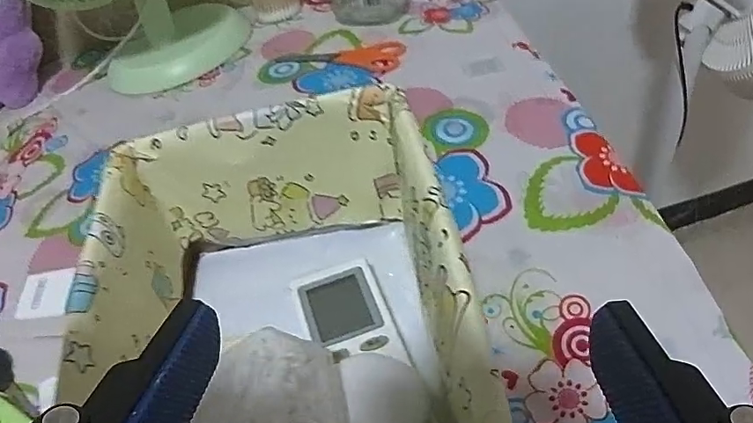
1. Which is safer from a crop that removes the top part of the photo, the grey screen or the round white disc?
the round white disc
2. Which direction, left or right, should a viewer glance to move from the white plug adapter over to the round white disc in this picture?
right
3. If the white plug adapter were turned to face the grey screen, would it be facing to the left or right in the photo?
right
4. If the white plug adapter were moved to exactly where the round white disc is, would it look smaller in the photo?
no
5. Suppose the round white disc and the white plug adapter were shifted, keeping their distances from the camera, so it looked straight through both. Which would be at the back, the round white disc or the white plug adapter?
the white plug adapter
